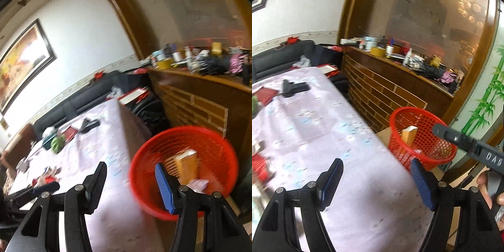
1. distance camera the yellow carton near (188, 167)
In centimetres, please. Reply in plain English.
From the lens, the yellow carton near (188, 167) is about 26.7 centimeters away.
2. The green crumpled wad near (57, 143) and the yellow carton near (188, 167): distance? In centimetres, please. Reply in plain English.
A string stretched from the green crumpled wad near (57, 143) to the yellow carton near (188, 167) would measure 56.8 centimeters.
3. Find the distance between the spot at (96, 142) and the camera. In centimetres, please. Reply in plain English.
Relative to the camera, the spot at (96, 142) sits at a depth of 44.7 centimeters.
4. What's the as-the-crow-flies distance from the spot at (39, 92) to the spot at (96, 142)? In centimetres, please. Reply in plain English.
The distance separating the spot at (39, 92) and the spot at (96, 142) is roughly 194.5 centimeters.
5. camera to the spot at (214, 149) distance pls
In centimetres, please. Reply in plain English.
Relative to the camera, the spot at (214, 149) sits at a depth of 20.4 centimeters.
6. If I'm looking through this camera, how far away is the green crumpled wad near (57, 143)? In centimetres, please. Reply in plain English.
The picture puts the green crumpled wad near (57, 143) at a depth of 52.2 centimeters.
